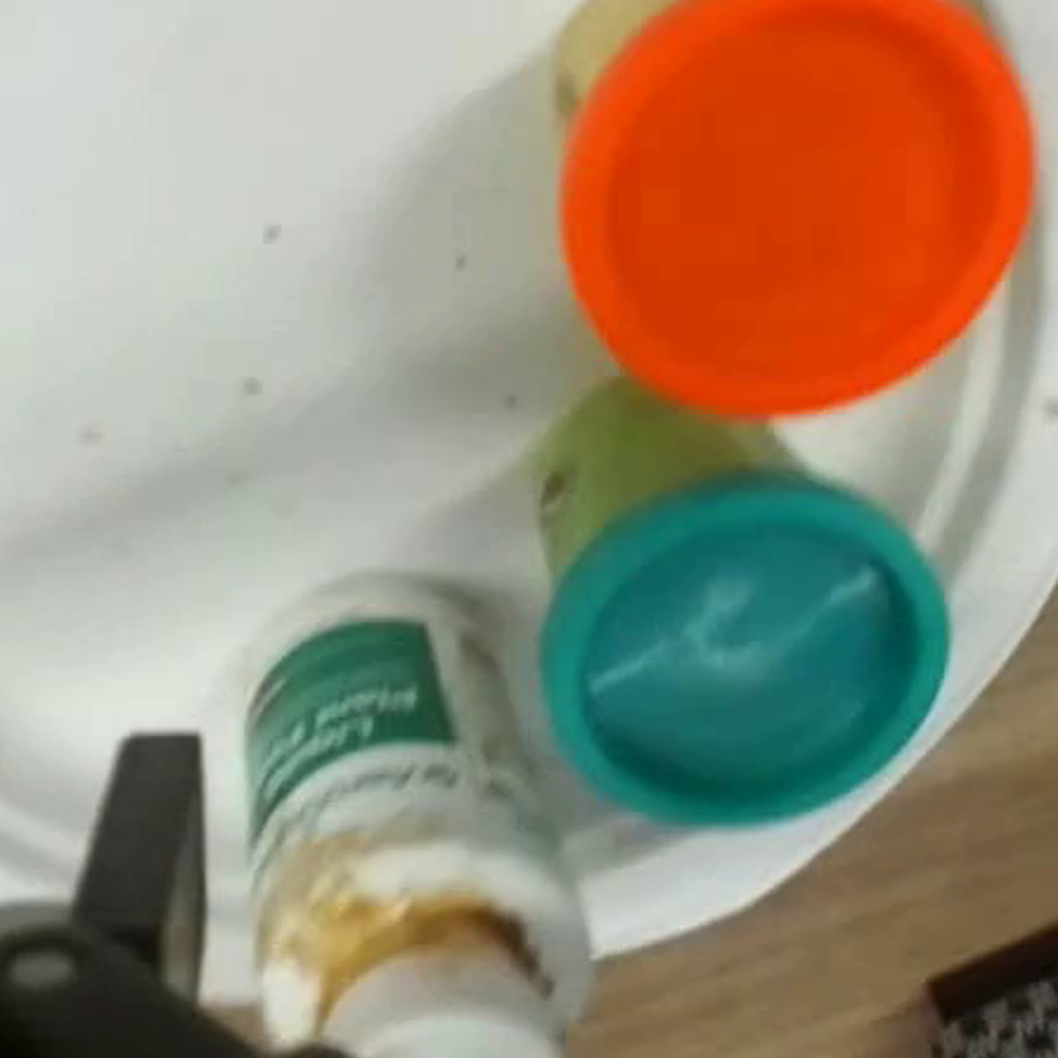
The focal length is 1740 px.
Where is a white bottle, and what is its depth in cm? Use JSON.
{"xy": [417, 893], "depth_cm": 20.5}
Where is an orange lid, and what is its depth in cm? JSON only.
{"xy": [796, 188], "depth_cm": 18.9}
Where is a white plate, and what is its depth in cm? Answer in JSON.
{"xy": [39, 325], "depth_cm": 24.7}
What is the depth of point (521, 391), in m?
0.26
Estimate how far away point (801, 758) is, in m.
0.23
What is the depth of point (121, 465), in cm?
25.9
